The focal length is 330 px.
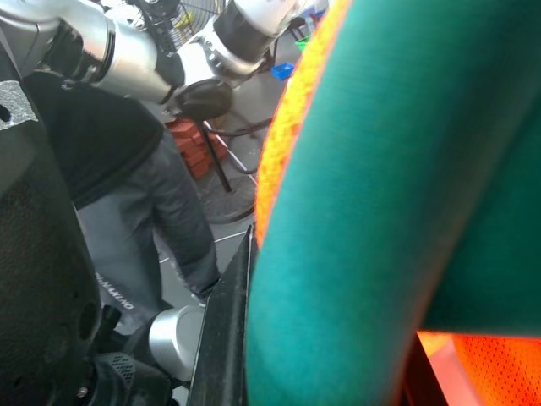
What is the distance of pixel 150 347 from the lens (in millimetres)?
364

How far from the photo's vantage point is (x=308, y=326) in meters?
0.063

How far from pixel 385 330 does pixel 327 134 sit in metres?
0.038

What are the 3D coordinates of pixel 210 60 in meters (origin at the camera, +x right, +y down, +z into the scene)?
(-0.059, -0.153, 0.356)

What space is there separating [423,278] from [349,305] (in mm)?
15

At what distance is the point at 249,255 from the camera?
87 mm

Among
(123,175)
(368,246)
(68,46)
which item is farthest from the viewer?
(123,175)

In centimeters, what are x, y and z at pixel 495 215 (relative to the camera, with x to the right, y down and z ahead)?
(4.2, 0.2, 6.0)

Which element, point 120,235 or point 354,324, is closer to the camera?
point 354,324

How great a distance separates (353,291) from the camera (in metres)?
0.060

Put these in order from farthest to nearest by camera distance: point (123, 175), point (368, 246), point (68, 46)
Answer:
point (123, 175)
point (68, 46)
point (368, 246)

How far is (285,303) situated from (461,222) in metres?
0.036

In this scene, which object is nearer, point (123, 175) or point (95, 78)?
point (95, 78)

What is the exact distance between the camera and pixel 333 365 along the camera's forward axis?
62 mm

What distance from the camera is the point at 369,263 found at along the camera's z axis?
59mm

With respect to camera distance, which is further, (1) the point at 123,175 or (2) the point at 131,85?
(1) the point at 123,175

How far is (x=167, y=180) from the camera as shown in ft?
2.364

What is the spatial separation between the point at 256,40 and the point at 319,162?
31.5 cm

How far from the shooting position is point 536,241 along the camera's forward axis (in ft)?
0.197

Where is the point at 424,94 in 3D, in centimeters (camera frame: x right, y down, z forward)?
(2.5, -1.7, 5.3)

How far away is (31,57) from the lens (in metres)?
0.245

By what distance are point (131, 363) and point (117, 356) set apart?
17mm

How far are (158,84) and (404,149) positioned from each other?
341mm
